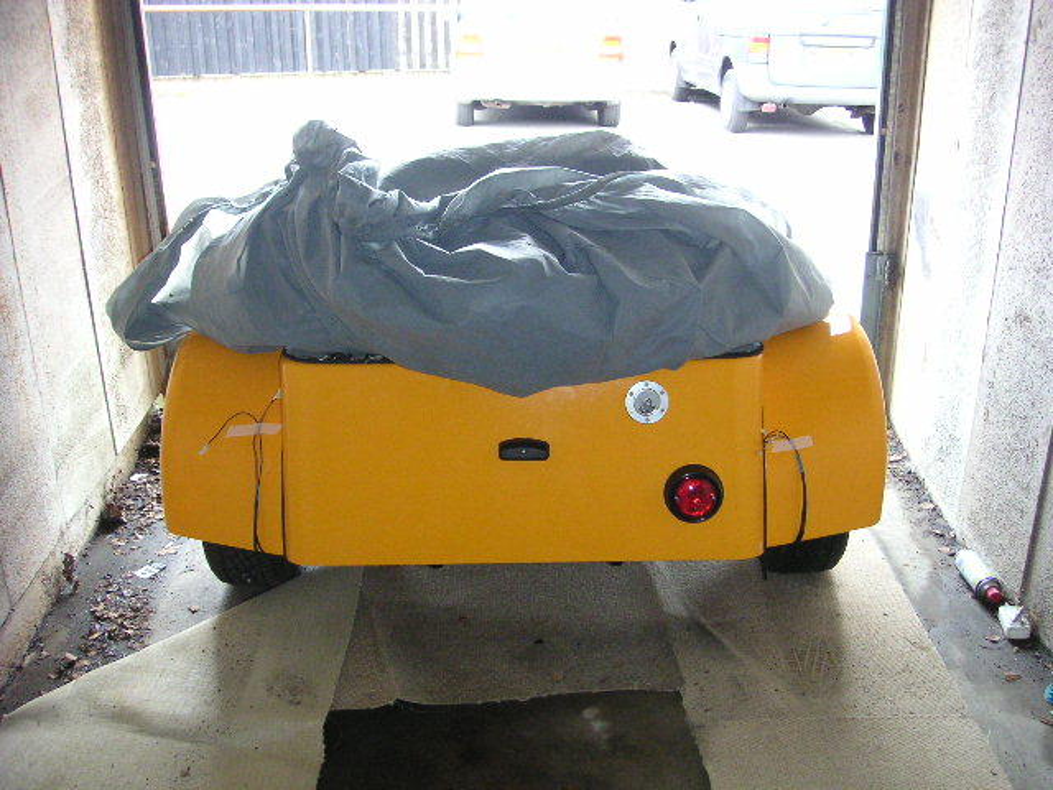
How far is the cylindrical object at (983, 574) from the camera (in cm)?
291.3
